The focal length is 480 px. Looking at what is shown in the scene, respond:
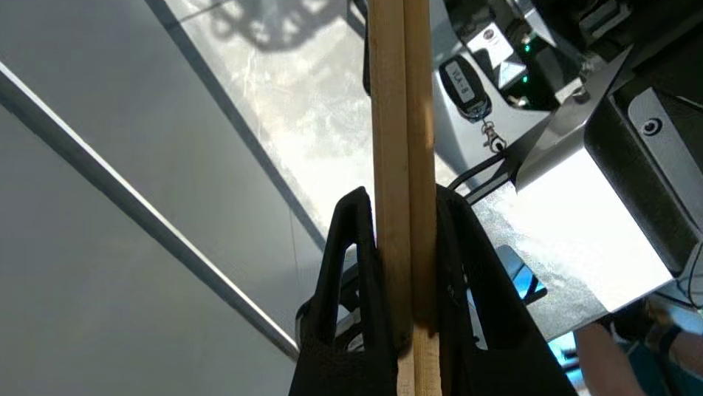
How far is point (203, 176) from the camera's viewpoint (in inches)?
24.89

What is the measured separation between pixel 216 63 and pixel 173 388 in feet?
1.943

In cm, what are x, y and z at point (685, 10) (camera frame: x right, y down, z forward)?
(21.4, -12.0, 30.5)

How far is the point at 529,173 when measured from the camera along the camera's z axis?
30.9 centimetres

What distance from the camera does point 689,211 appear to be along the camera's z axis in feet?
1.019

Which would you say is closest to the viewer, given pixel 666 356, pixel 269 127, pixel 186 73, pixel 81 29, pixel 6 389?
pixel 6 389

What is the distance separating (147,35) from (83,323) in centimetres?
43.5

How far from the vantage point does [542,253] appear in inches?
13.00

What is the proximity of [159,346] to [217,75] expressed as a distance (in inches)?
22.27

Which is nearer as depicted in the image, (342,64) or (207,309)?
(207,309)

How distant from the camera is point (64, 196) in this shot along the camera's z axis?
372 millimetres

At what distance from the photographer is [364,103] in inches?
38.30

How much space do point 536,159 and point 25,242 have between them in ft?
1.117

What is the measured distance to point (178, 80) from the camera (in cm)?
67.5

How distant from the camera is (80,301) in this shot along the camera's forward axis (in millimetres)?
342

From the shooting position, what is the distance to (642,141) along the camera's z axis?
0.295 m

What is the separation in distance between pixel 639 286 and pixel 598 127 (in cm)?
12.4

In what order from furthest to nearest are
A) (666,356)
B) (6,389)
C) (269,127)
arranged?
(666,356) → (269,127) → (6,389)

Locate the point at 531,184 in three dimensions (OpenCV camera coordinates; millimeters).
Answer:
(117, -9, 308)

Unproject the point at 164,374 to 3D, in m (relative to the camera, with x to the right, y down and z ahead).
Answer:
(-0.155, 0.146, 0.390)

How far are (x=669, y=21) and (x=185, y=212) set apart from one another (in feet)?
1.562

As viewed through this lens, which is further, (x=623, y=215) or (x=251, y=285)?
(x=251, y=285)

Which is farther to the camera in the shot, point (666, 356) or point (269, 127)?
point (666, 356)
